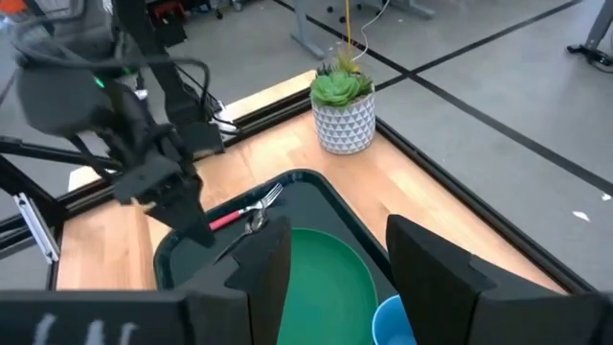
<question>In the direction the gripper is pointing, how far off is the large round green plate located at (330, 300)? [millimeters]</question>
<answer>268 millimeters</answer>
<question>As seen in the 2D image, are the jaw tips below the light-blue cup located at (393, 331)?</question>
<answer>no</answer>
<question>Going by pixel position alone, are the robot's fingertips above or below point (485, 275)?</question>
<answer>above</answer>
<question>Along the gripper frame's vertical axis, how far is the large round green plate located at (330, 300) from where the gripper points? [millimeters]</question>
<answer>281 millimeters down</answer>
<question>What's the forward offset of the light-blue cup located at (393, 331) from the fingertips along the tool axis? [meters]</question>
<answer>0.198 meters</answer>
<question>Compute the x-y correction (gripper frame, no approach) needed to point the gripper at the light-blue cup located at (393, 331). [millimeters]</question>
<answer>96 millimeters right / 265 millimeters down</answer>
